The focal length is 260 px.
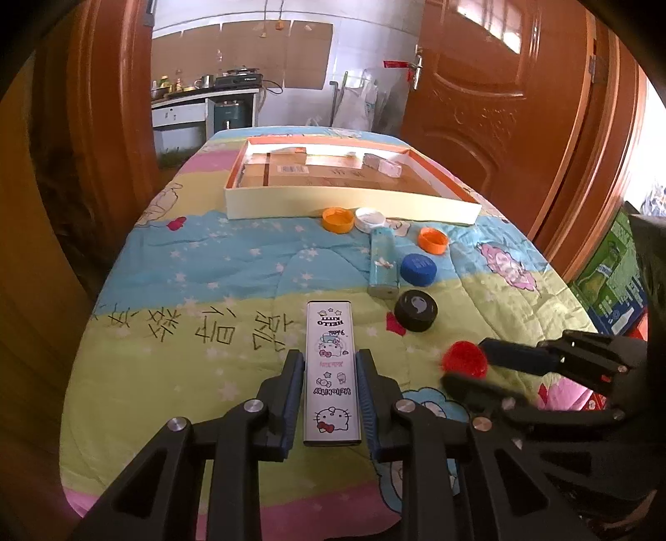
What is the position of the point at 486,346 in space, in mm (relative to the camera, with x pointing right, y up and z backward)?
(106, -38, -148)

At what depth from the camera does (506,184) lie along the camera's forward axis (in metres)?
0.565

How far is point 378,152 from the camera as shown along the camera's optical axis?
41.8 cm

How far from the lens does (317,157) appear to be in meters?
0.380

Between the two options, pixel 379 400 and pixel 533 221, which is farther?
pixel 533 221

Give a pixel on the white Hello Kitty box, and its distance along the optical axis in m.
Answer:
(332, 371), 0.118 m

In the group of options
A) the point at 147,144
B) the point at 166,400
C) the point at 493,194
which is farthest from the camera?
the point at 493,194

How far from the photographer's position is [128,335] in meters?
0.127

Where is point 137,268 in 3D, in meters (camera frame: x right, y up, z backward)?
(-0.161, 0.019, -0.169)

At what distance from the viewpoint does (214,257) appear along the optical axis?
0.189 meters

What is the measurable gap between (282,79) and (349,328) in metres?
2.231

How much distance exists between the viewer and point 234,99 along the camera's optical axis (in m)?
1.277

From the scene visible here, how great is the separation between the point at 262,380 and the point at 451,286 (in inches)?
6.59

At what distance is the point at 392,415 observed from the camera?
0.076 m

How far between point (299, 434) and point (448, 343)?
0.115 meters

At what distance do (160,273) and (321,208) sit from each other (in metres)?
0.161

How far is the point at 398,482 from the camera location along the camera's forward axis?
0.322 ft

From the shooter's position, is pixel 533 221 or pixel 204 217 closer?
pixel 204 217
